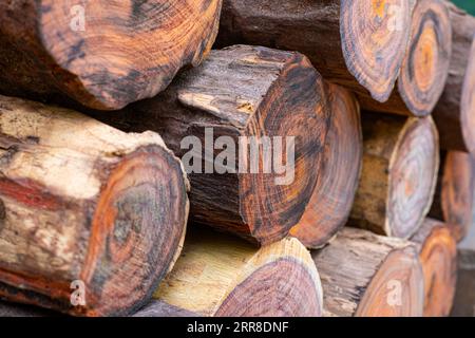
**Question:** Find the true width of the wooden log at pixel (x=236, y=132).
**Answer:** approximately 20.0 centimetres

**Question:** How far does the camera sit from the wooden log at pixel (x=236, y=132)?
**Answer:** approximately 96.7 centimetres

